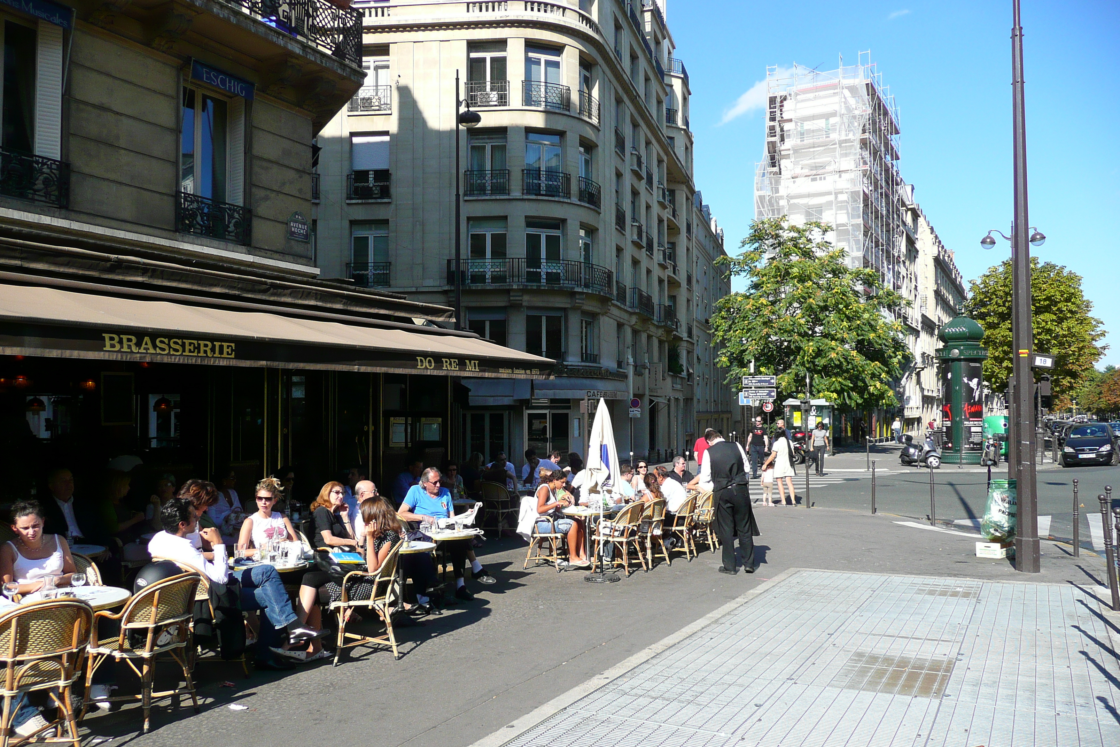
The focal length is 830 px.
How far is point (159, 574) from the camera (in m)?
5.820
